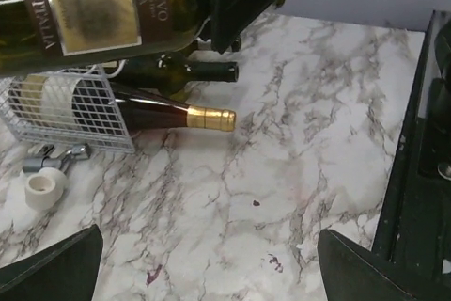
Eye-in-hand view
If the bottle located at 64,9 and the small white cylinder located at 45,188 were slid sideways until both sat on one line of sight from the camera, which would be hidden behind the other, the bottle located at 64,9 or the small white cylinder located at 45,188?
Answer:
The small white cylinder
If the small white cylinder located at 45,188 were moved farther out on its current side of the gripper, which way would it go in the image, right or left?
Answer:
Left
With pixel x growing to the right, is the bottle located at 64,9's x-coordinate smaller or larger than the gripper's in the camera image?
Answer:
Smaller
